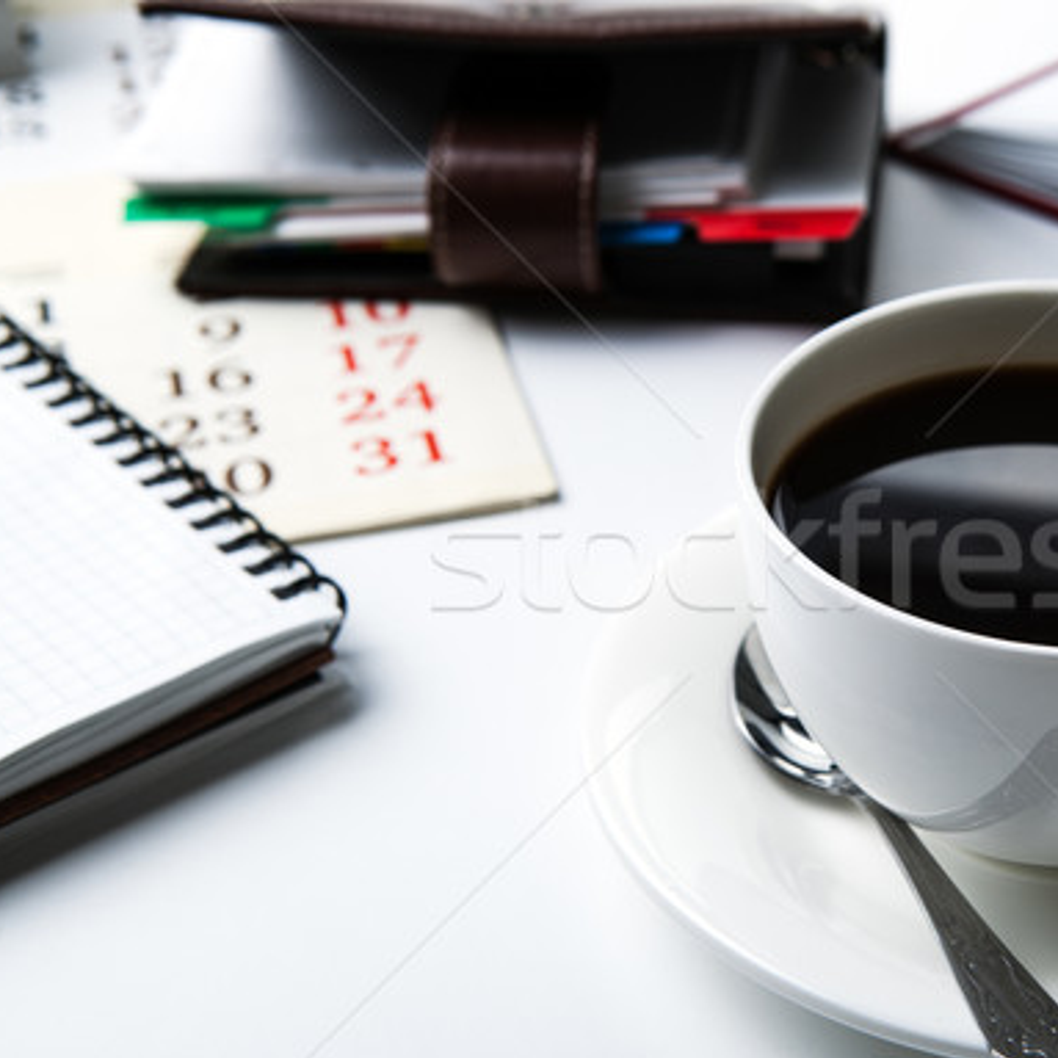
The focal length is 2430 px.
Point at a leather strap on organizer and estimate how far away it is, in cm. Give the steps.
Pixel: (517, 178)
Opposite edges: (509, 288), (526, 59)
Apparent size = √((526 − 509)² + (288 − 59)²) = 230 px
Real size ≈ 4.7 cm
Depth = focal length × real size ÷ apparent size = 2430 × 4.7 ÷ 230 = 49.7 cm
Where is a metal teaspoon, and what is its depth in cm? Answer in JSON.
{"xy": [948, 910], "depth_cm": 34.8}
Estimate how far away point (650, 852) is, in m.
0.353
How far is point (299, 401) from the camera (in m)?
0.486
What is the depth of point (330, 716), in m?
0.410
